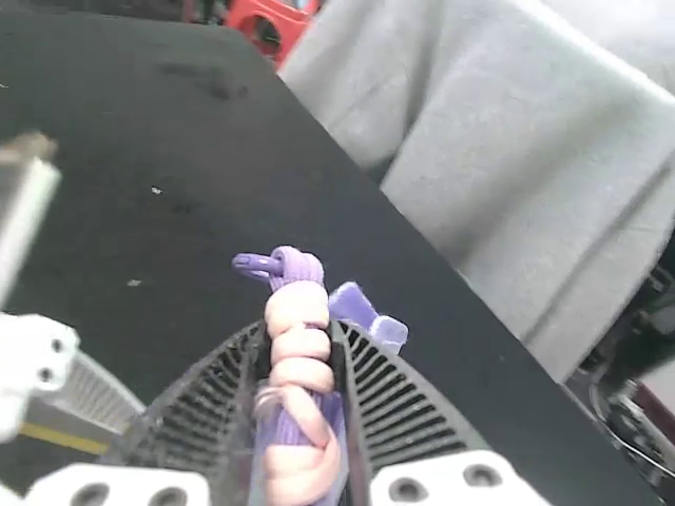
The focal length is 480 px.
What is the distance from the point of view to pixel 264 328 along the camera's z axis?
0.131m

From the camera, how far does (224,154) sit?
49.3cm

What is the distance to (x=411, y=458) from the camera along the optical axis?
0.084 metres

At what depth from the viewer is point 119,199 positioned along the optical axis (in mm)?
405

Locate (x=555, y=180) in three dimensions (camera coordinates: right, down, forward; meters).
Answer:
(0.242, -0.075, 0.522)

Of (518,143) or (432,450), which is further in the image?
(518,143)

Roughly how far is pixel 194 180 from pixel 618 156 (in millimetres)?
423

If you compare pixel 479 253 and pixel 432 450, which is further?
pixel 479 253

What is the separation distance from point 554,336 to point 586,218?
150mm

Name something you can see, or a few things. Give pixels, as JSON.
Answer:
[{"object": "pink braided zip cord", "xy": [300, 317]}]

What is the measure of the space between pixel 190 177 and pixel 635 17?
539 millimetres

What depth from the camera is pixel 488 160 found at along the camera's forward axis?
1.781 ft

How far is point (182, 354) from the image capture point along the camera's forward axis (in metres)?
0.344

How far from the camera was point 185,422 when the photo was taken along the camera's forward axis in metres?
0.091

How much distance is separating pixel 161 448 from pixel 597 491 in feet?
1.510

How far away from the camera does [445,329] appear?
0.467m

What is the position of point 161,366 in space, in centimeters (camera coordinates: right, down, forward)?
(-11.8, 8.1, 33.3)

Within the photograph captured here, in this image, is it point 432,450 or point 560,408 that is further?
point 560,408
